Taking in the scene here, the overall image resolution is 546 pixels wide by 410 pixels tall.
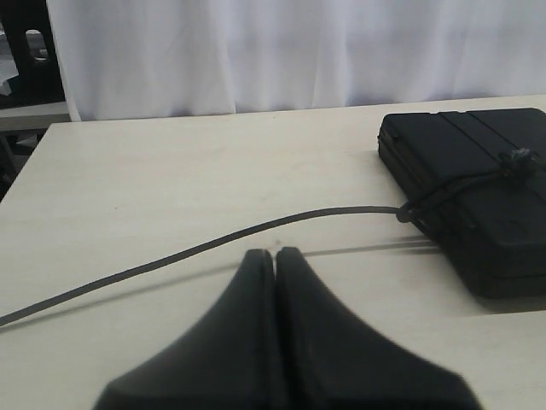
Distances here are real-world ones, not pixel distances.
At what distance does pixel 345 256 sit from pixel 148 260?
184 mm

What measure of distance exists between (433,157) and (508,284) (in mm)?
148

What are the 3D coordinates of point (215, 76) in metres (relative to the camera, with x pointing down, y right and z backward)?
(-0.167, -0.086, -0.642)

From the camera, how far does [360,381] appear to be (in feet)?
0.178

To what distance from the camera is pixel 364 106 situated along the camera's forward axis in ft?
2.362

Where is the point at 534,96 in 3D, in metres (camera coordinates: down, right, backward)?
(-0.158, 0.461, -0.744)

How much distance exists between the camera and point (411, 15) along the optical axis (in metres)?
0.646

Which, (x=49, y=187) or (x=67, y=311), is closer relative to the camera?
(x=67, y=311)

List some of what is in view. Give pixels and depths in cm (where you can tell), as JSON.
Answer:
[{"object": "case", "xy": [486, 189], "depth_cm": 37.8}, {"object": "cord", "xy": [212, 243]}]

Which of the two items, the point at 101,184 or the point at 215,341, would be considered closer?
the point at 215,341

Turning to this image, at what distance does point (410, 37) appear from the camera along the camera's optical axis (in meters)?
0.664

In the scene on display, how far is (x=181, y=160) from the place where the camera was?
1.802 ft

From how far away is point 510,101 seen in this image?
72.5 cm

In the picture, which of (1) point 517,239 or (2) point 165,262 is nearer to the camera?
(1) point 517,239

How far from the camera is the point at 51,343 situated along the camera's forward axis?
0.314m

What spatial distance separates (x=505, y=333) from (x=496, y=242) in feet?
0.233

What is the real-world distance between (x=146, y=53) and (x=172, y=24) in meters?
0.058

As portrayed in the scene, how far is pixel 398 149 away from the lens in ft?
1.591
